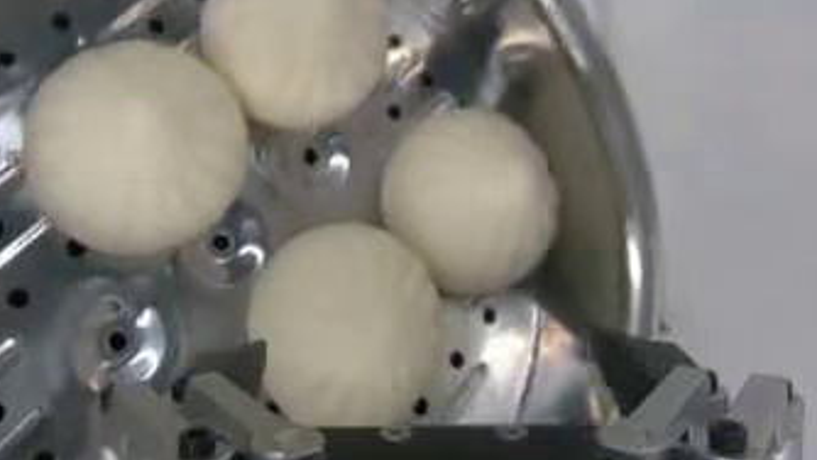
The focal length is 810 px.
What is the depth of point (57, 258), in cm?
28.2
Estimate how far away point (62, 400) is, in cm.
27.1
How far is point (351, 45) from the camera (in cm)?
30.5
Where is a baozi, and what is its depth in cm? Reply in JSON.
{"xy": [135, 143], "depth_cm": 25.8}
